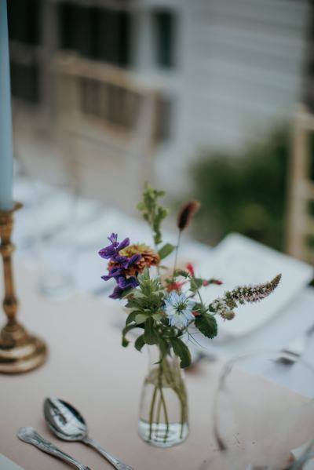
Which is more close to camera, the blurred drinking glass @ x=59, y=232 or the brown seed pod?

That would be the brown seed pod.

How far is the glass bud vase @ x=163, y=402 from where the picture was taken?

Its depth is about 3.6 feet.

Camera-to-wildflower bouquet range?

Maybe 3.3 feet.

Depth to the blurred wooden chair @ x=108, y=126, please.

7.7 feet, roughly.

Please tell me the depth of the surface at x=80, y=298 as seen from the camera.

It's roughly 4.6 feet from the lens.

